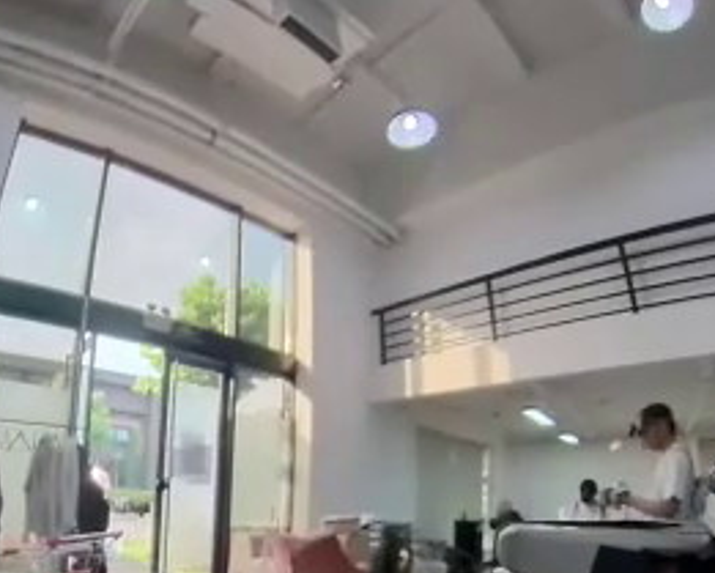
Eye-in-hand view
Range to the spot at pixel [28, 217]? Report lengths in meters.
3.015 m.
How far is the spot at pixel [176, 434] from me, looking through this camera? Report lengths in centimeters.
345.0 cm.
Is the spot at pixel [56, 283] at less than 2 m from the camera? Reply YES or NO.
NO.
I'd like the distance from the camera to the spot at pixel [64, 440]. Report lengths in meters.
2.239 m.
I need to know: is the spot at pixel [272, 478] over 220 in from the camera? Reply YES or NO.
NO.
